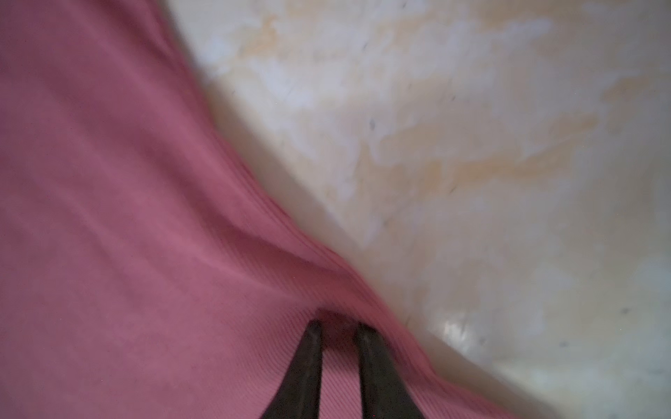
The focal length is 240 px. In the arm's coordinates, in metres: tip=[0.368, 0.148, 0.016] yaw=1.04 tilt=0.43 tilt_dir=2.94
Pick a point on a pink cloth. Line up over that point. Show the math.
Pink cloth: pixel (166, 284)
Spot straight below the gripper: (337, 337)
Offset right in the picture ≈ -0.071 m
Offset up in the picture ≈ 0.019 m
Picture right, in the arm's axes = (cos(yaw), sin(yaw)) = (cos(1.04), sin(1.04)) = (0.506, 0.862)
Picture up, in the arm's axes = (-sin(yaw), cos(yaw)) = (-0.862, 0.506)
Move = offset right * picture right + offset up * picture up = -0.071 * (0.506, 0.862) + 0.019 * (-0.862, 0.506) = (-0.052, -0.052) m
Target = tip + move = (0.368, 0.148) + (-0.052, -0.052) = (0.316, 0.096) m
Distance to move = sqrt((-0.052)^2 + (-0.052)^2) = 0.074 m
Lined up before the move (within 0.02 m)? 0.074 >= 0.02, so no
